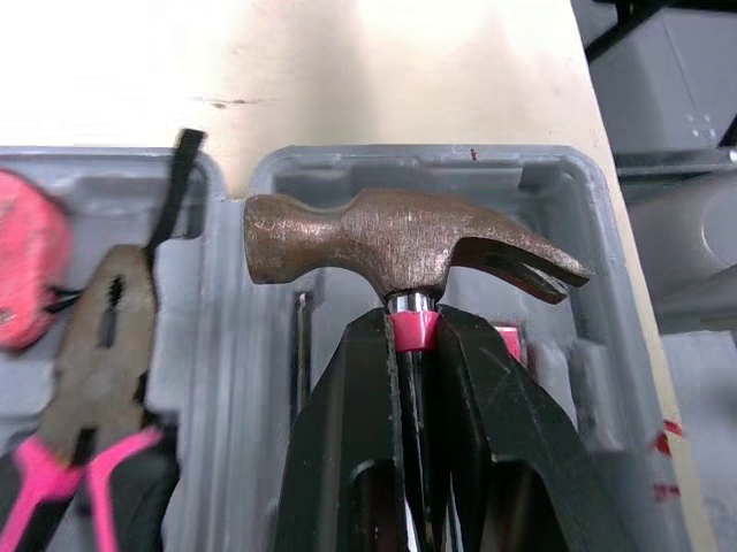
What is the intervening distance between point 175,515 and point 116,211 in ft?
0.32

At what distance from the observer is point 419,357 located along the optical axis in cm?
8.7

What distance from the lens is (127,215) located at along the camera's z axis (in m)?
0.15

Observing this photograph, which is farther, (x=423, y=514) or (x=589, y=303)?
(x=589, y=303)

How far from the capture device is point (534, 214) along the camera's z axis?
0.518 ft

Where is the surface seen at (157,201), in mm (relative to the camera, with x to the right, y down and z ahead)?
(-72, -26, 150)

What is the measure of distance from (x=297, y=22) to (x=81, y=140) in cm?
10.1

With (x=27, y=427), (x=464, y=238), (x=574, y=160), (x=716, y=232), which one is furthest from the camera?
(x=716, y=232)

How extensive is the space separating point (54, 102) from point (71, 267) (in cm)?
7.7

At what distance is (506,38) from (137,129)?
6.16 inches

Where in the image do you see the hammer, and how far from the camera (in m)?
[402,242], 0.096 m

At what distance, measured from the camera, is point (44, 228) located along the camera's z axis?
0.454 feet

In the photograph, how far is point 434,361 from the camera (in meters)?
0.09

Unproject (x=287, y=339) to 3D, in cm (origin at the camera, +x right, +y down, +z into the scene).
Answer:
(-2.5, 1.8, 13.3)

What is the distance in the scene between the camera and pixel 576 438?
0.06m

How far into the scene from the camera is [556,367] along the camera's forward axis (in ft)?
0.43

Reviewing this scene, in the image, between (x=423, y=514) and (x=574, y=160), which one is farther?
(x=574, y=160)

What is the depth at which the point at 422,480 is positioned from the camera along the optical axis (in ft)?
0.24
